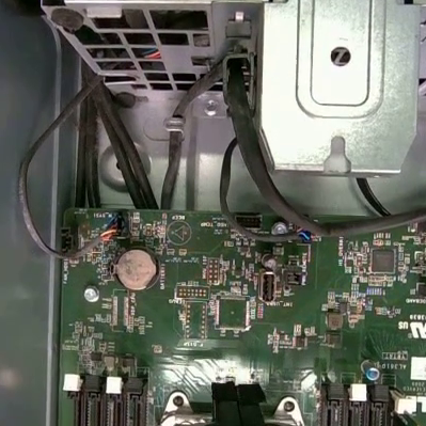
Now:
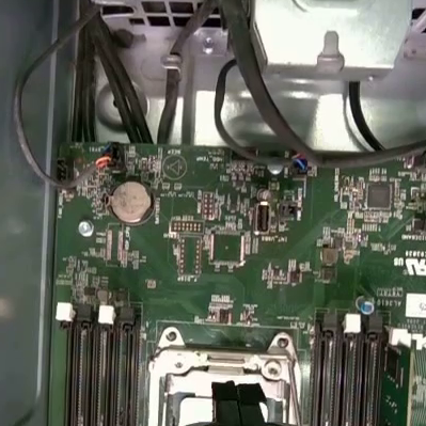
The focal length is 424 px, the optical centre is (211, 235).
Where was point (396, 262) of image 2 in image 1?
[401, 325]
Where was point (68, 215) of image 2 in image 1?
[74, 281]
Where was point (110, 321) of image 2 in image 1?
[118, 391]
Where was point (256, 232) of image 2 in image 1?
[261, 298]
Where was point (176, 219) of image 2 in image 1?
[181, 285]
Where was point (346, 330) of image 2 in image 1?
[352, 398]
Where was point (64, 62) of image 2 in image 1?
[67, 124]
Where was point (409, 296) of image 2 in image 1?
[414, 359]
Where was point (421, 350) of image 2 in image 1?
out of view
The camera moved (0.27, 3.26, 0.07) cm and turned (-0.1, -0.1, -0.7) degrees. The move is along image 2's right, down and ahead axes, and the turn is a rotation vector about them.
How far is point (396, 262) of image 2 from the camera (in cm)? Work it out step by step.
Same point in image 1: (401, 325)
Lens distortion: small
Corrected for the turn = (401, 325) rotated by (0.1, 0.1, 0.7) degrees = (401, 327)
Parallax in y = 327 - 262 = 65 px
Pixels from centre = 327 - 235 = 92 px
Depth = (focal length · move down - pixels from centre · move ahead) / parallax = (424 · 3.26 - 92 · 0.07) / 65 = (1382.24 - 6.44) / 65 = 1375.8 / 65 = 21.2 cm
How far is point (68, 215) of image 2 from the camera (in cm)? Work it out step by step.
Same point in image 1: (74, 281)
Lens distortion: small
Corrected for the turn = (74, 281) rotated by (0.1, 0.1, 0.7) degrees = (74, 279)
Parallax in y = 279 - 215 = 64 px
Pixels from centre = 279 - 235 = 44 px
Depth = (focal length · move down - pixels from centre · move ahead) / parallax = (424 · 3.26 - 44 · 0.07) / 64 = (1382.24 - 3.08) / 64 = 1379.16 / 64 = 21.5 cm
